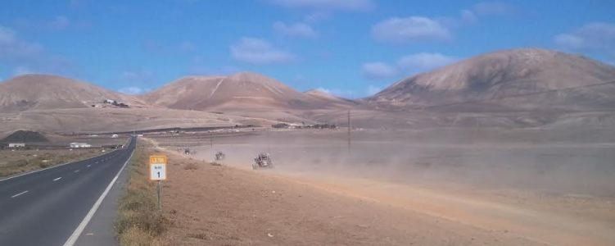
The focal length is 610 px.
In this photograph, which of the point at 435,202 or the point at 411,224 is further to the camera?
the point at 435,202

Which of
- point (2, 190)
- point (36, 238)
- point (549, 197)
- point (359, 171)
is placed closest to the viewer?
point (36, 238)

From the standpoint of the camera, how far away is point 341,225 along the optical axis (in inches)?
666

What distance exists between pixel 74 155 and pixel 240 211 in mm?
64349

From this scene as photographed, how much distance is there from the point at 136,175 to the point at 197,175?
528 centimetres

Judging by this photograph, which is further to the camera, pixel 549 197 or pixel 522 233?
pixel 549 197

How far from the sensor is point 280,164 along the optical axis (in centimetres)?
6197

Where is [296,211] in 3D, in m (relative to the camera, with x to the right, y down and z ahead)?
(-0.34, 2.84, 19.66)

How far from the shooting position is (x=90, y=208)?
1802cm

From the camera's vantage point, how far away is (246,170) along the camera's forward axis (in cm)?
4875

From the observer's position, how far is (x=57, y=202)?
786 inches

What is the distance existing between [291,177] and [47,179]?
1667 cm

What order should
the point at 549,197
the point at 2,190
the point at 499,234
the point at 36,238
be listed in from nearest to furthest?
1. the point at 36,238
2. the point at 499,234
3. the point at 2,190
4. the point at 549,197

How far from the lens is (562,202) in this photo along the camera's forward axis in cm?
2831

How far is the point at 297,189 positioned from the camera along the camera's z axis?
2903 centimetres

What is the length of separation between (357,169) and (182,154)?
33064 millimetres

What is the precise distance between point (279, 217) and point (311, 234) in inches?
120

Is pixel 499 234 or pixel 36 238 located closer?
pixel 36 238

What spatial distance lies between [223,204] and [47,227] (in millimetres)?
6834

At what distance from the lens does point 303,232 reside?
15070mm

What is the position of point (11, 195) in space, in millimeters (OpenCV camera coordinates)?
(-11245, 2757, 23172)

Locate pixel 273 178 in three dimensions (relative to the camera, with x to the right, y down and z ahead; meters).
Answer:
(-2.04, 3.36, 37.00)

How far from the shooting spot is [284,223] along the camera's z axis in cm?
1647
